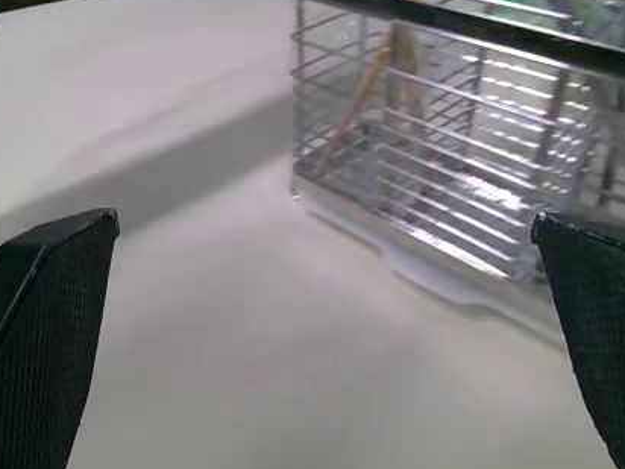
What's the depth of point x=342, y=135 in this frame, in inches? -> 12.4 inches
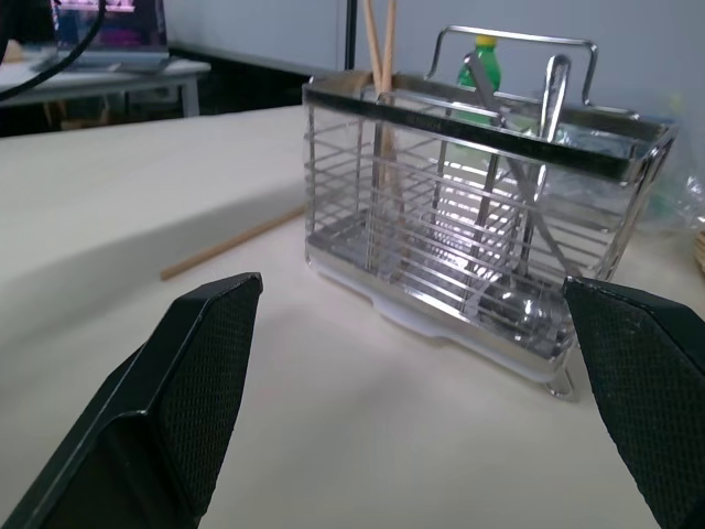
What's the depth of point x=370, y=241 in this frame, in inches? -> 11.7 inches
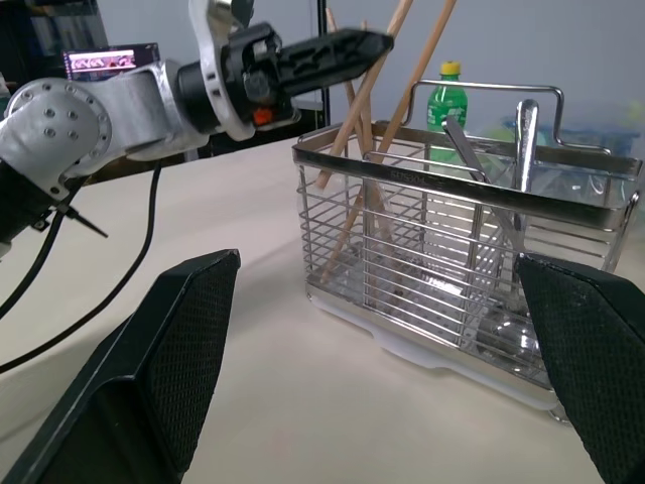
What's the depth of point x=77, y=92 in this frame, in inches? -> 9.6 inches
